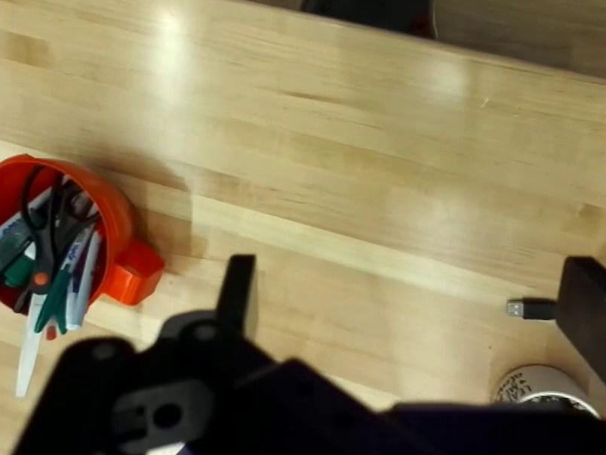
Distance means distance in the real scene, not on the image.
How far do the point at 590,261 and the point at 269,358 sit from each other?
0.098 m

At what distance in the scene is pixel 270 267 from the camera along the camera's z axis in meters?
0.510

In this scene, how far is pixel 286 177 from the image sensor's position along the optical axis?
1.613 feet

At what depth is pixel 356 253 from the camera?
0.491m

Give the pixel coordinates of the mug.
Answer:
(117, 206)

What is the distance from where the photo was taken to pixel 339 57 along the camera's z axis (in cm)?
46.4

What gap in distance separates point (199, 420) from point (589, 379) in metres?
0.445

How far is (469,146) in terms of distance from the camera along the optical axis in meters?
0.455

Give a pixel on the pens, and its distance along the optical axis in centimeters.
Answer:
(84, 280), 46.2 centimeters

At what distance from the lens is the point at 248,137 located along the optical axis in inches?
19.39

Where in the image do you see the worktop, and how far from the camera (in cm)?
[353,169], 47.8 cm

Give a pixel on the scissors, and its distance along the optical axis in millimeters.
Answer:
[41, 277], 462 millimeters

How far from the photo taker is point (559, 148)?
44.0cm

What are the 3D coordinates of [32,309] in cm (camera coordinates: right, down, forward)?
(-22.4, 6.8, 46.3)

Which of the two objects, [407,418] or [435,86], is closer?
[407,418]

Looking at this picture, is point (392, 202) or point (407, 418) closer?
point (407, 418)

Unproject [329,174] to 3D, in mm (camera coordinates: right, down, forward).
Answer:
(23, -47, 483)

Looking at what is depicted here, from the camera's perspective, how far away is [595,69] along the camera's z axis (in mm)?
720

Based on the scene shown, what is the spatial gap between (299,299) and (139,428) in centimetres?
40.2

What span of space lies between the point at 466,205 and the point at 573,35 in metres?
0.407
